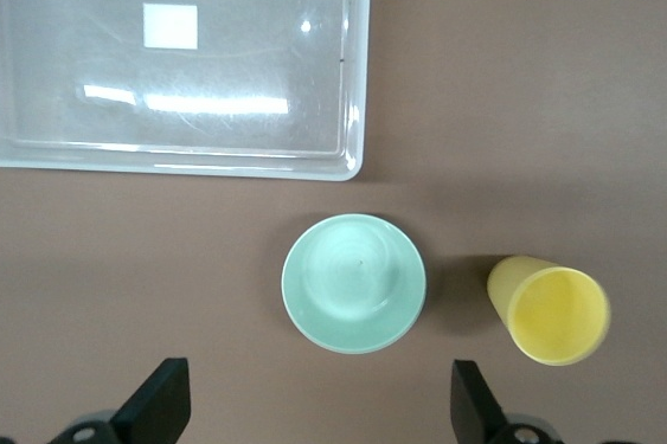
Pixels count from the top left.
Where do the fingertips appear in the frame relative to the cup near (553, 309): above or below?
The fingertips appear below the cup near (553, 309) in the frame.

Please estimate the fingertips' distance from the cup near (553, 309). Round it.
Close to 28 cm.

